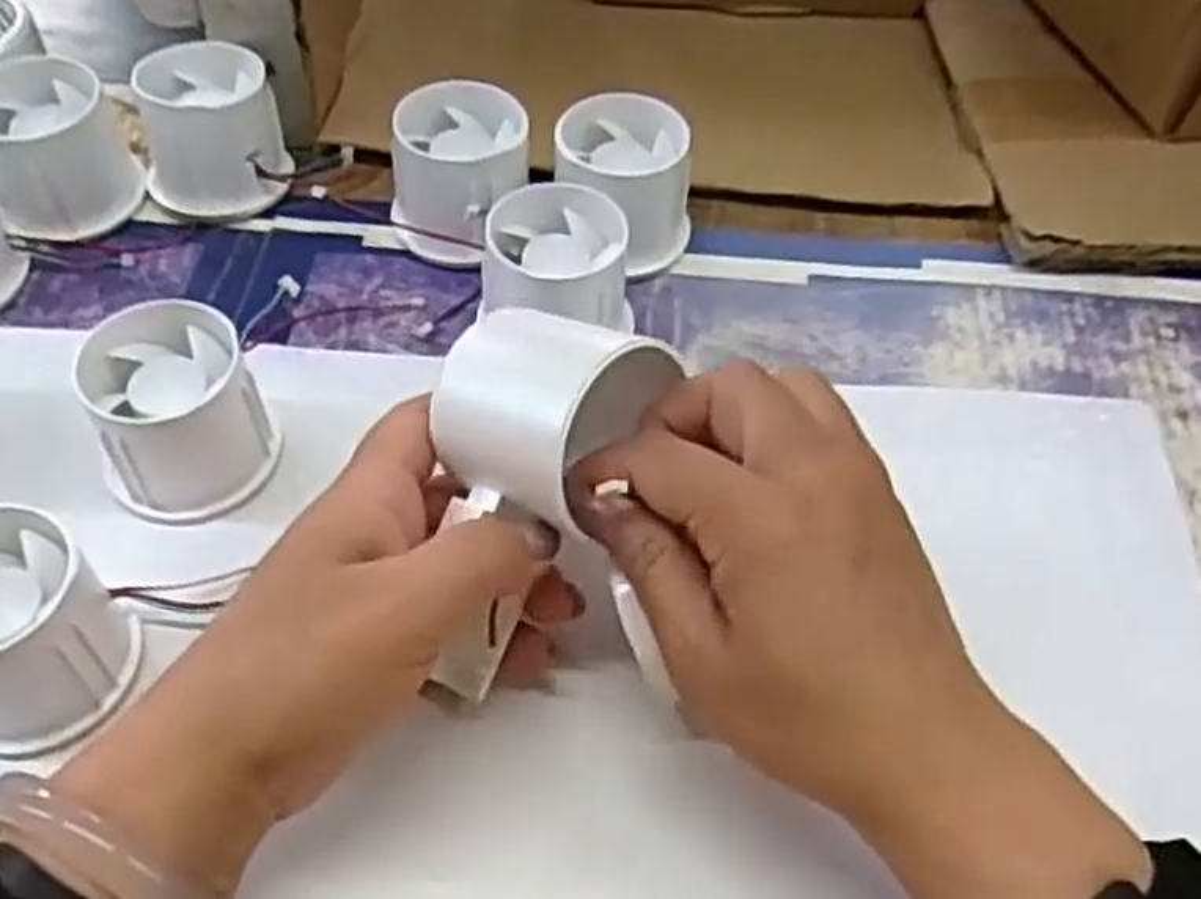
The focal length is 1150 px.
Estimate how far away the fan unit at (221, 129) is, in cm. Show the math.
Opposite edges: (214, 40), (214, 219)
Real span ≈ 7.3 cm
Span in the image = 219 - 40 = 179 px
Distance = focal length * real span / span in the image = 1150 * 7.3 / 179 = 46.9 cm
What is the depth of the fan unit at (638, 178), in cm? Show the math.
Opposite edges: (627, 92), (627, 276)
Real span ≈ 7.4 cm
Span in the image = 276 - 92 = 184 px
Distance = focal length * real span / span in the image = 1150 * 7.4 / 184 = 46.2 cm
